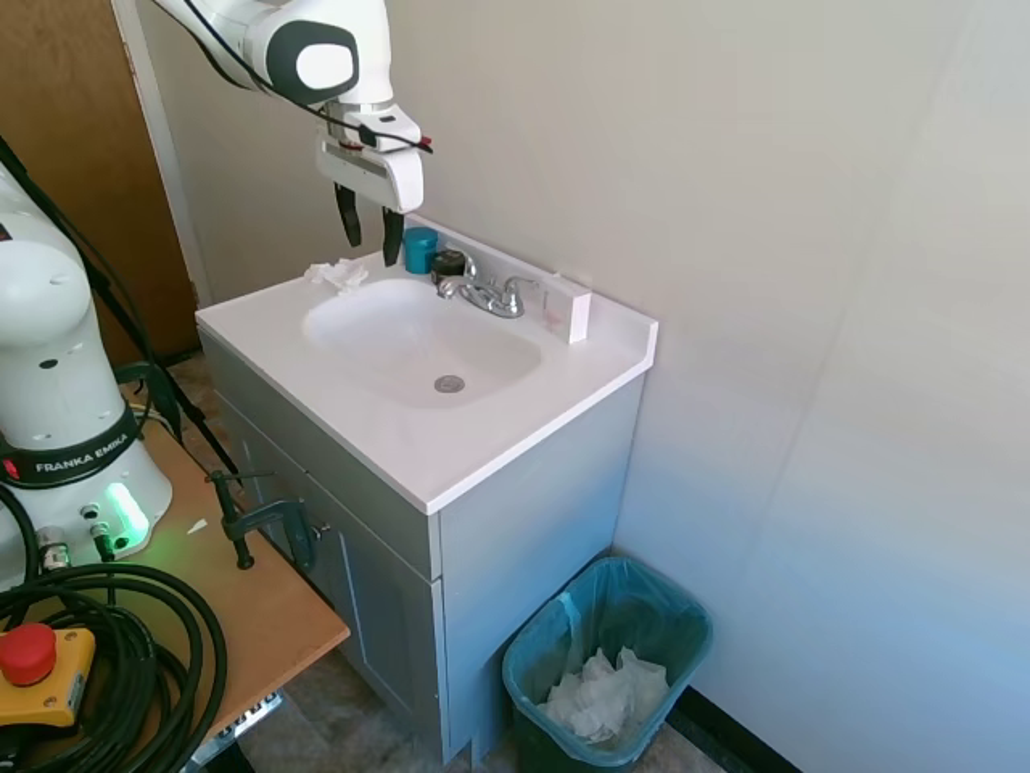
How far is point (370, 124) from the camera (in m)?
0.76
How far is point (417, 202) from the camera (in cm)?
81.8
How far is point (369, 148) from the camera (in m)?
0.79
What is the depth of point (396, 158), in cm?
77.6
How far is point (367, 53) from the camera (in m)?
0.74
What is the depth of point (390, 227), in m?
0.86
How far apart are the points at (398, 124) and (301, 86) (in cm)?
12.6
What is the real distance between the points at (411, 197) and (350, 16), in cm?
20.6
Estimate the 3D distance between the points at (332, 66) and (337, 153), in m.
0.17
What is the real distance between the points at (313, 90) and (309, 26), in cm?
6.2
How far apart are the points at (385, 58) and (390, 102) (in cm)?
5.0
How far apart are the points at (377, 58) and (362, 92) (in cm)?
4.2
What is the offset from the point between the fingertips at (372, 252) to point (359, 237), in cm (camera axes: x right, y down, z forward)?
-2.4, -2.6, 2.0
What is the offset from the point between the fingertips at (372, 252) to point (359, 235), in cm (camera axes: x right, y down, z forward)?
-2.4, -2.8, 1.9
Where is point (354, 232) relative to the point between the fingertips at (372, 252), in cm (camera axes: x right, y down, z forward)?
-2.9, -3.1, 1.0
